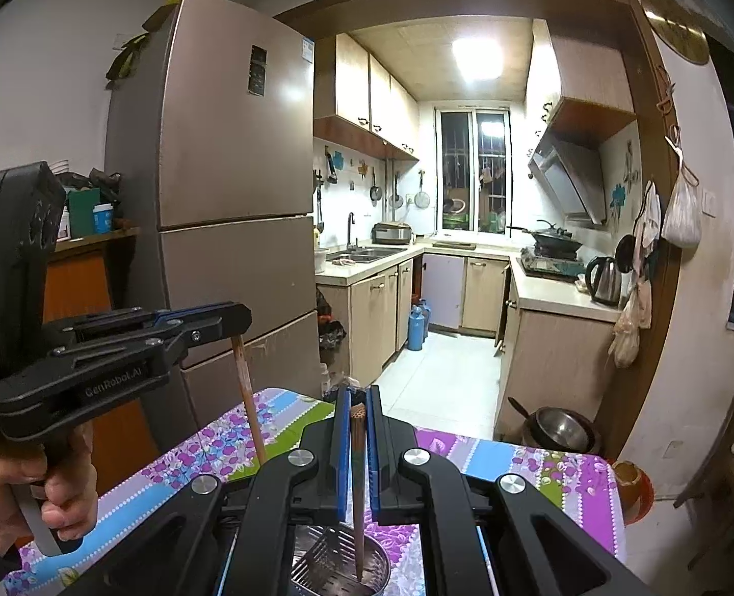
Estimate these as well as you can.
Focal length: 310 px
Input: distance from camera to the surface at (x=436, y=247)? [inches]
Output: Looks like 111.0 inches.
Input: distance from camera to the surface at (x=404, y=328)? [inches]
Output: Looks like 95.6 inches.
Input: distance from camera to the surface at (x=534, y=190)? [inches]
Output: Looks like 102.3 inches.
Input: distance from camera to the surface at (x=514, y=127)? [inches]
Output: Looks like 99.9 inches.
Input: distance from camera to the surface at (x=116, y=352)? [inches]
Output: Looks like 3.2 inches.
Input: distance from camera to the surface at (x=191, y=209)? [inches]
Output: Looks like 25.1 inches.
